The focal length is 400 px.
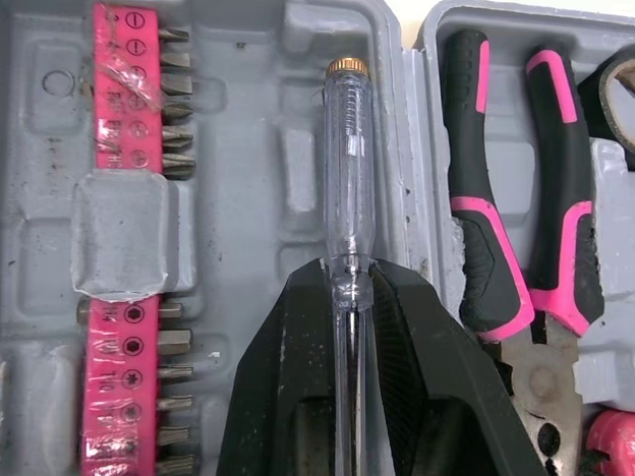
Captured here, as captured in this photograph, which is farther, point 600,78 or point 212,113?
point 600,78

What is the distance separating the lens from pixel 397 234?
0.11m

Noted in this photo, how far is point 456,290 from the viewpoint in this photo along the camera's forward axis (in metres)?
0.11

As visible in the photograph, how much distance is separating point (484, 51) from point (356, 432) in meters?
0.12

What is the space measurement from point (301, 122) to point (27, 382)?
0.10 meters

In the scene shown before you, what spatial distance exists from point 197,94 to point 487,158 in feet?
0.30

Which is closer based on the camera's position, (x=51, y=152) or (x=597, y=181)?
(x=51, y=152)

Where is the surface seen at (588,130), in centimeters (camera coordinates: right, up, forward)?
(9.8, 3.9, 14.2)

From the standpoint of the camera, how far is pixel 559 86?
0.13m

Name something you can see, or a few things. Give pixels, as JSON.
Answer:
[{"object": "clear tester screwdriver", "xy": [348, 175]}]

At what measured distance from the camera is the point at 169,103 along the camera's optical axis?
0.349 ft

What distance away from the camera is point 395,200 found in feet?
0.36

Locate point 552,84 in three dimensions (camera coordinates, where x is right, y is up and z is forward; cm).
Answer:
(7.7, 5.0, 13.0)

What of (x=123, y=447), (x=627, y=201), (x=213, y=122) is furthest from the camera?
(x=627, y=201)

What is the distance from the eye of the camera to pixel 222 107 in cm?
11.3

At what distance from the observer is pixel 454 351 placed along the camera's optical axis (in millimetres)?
63

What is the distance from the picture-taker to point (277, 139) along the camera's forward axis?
11.4cm

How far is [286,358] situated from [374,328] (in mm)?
34
